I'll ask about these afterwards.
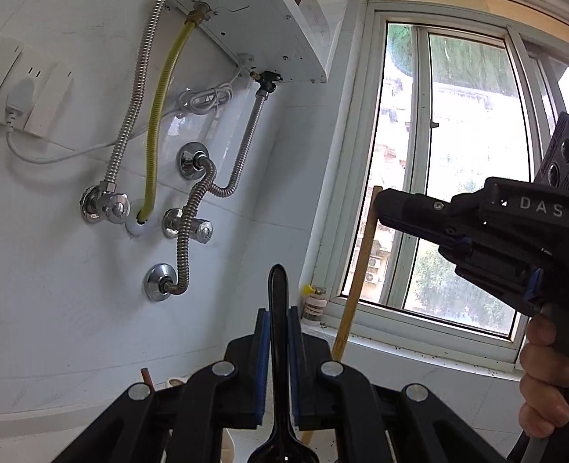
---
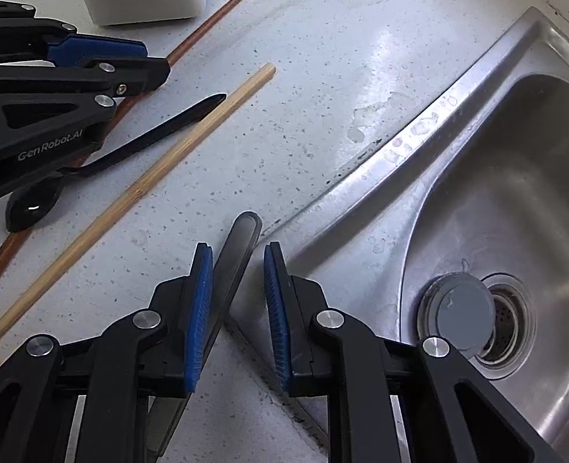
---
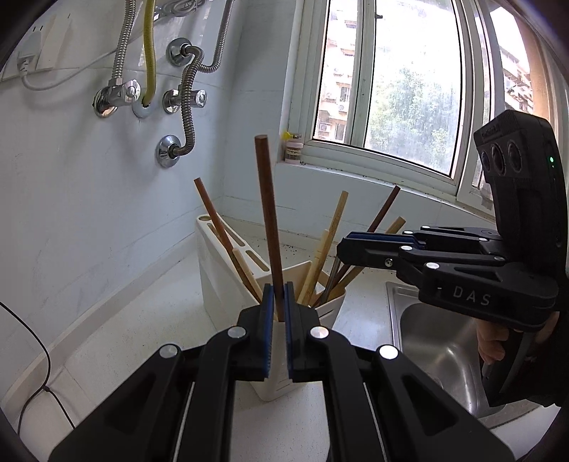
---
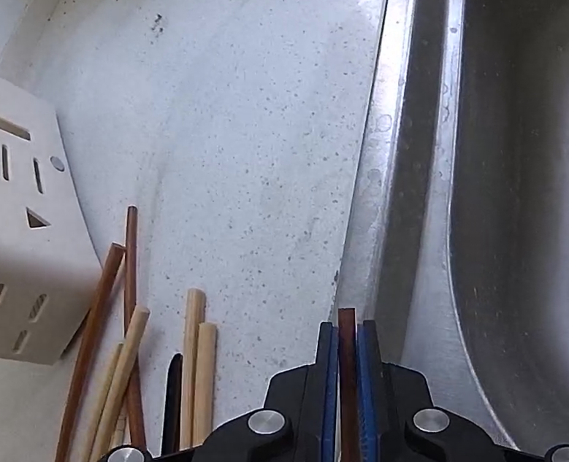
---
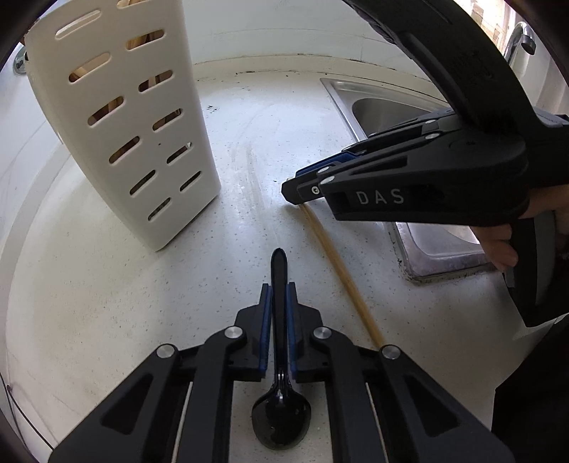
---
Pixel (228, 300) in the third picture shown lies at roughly twenty-one centimetres from the camera.
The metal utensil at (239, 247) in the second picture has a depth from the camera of fourteen centimetres.
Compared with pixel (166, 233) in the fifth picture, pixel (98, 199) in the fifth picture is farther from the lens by four centimetres.
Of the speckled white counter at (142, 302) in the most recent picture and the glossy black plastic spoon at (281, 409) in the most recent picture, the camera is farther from the speckled white counter.
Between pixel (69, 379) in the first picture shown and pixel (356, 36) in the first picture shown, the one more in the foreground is pixel (69, 379) in the first picture shown.
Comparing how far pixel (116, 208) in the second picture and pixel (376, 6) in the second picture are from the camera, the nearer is pixel (116, 208) in the second picture.
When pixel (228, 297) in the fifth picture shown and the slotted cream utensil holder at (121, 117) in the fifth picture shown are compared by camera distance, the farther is pixel (228, 297) in the fifth picture shown.
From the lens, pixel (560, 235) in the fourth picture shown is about twenty-three centimetres away.
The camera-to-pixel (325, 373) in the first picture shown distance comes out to seven centimetres.
